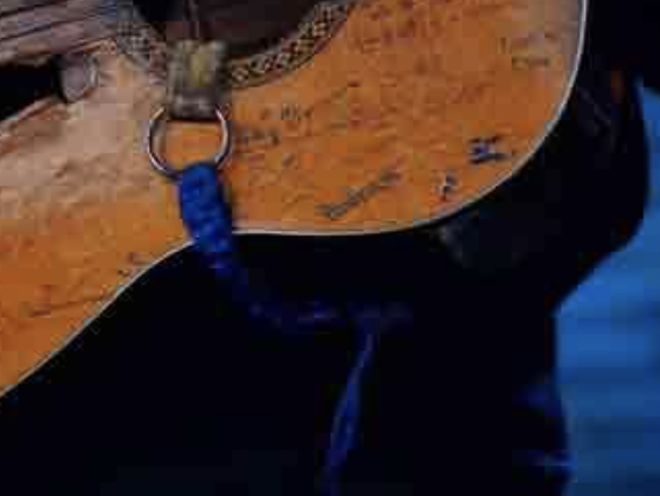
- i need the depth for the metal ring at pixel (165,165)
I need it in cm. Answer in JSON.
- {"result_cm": 110.5}
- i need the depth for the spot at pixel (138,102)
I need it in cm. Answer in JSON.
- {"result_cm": 111.4}
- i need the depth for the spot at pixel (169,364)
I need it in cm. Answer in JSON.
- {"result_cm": 120.0}
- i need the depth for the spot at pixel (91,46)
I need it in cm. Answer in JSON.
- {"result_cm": 112.1}
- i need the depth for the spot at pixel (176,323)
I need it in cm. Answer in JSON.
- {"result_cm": 119.0}
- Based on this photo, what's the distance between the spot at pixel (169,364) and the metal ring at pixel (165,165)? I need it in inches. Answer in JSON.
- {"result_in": 5.3}
